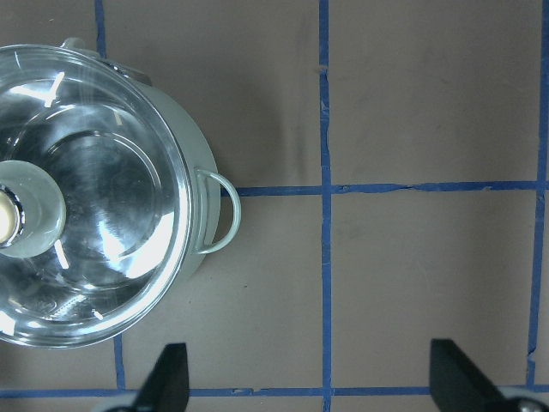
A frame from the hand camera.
Operator: distance camera the surface at 527,139
Robot: 0.43 m
Operator: What depth does the camera see the surface at 351,196 at?
Robot: 0.44 m
Operator: From where the camera is, is the surface at 82,243 the more distant one compared to the surface at 33,397?
Robot: nope
Operator: From the surface at 33,397, how far is the surface at 82,243?
Robot: 0.23 m
Operator: I need the actual distance from the surface at 327,241 to the surface at 291,318, not the on-screen one.
Robot: 0.10 m
Operator: Depth to the surface at 291,318, please.
Robot: 0.46 m
Operator: What's the depth to the surface at 129,339?
Robot: 0.46 m
